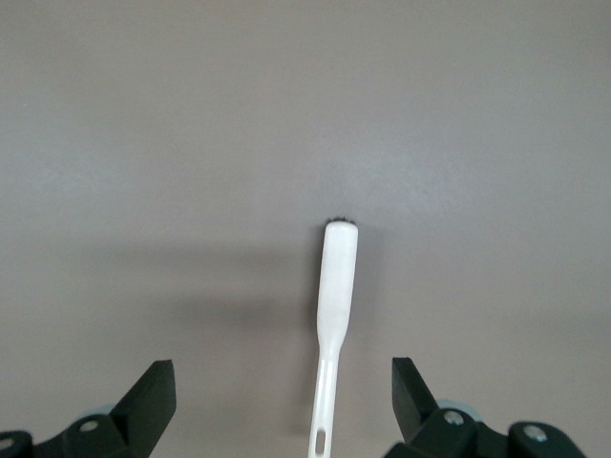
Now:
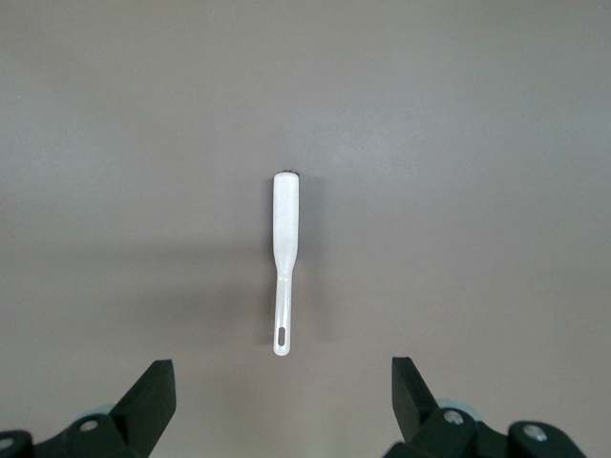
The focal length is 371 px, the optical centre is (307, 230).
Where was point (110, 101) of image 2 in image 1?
[130, 118]
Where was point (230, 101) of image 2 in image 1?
[276, 127]
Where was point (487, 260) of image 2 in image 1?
[594, 352]
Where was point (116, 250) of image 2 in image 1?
[119, 300]
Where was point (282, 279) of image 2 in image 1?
[325, 361]
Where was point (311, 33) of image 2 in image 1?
[384, 51]
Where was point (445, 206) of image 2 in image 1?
[541, 278]
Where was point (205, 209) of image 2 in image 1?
[233, 258]
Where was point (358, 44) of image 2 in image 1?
[442, 67]
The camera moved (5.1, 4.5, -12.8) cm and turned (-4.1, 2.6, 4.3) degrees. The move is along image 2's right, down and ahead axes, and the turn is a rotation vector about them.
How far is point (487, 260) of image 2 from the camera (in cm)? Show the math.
In image 1: (594, 352)
Lens distortion: small
With the camera's turn undone = (594, 352) rotated by (4.1, -2.6, -4.3) degrees = (570, 300)
Shift in x = 570 − 487 = 83 px
Pixels from centre = 570 − 307 = 263 px
Depth = (focal length × move right − pixels from centre × move ahead) / shift = (371 × 5.1 − 263 × (-12.8)) / 83 = (1892.1 − (-3366.4)) / 83 = 5258.5 / 83 = 63.4 cm
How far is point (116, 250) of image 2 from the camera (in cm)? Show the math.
In image 1: (119, 300)
Lens distortion: small
With the camera's turn undone = (119, 300) rotated by (4.1, -2.6, -4.3) degrees = (105, 289)
Shift in y = 289 − 250 = 39 px
Pixels from centre = 289 − 230 = 59 px
Depth = (focal length × move down − pixels from centre × move ahead) / shift = (371 × 4.5 − 59 × (-12.8)) / 39 = (1669.5 − (-755.2)) / 39 = 2424.7 / 39 = 62.2 cm
